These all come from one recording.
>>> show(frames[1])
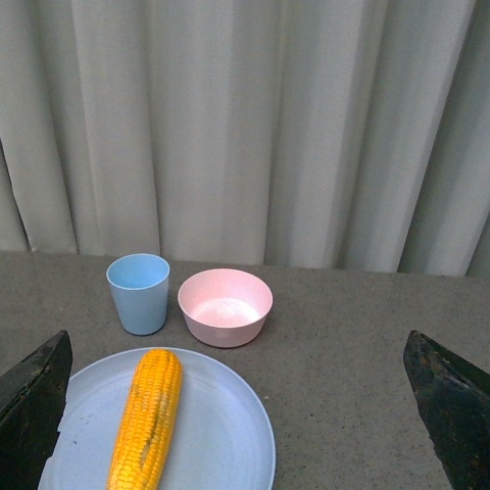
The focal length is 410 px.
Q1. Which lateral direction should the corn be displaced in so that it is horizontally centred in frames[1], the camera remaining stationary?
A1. Right

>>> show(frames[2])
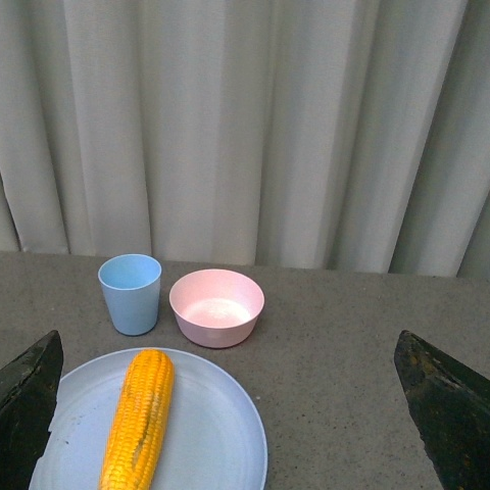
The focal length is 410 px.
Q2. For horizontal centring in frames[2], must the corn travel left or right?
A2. Right

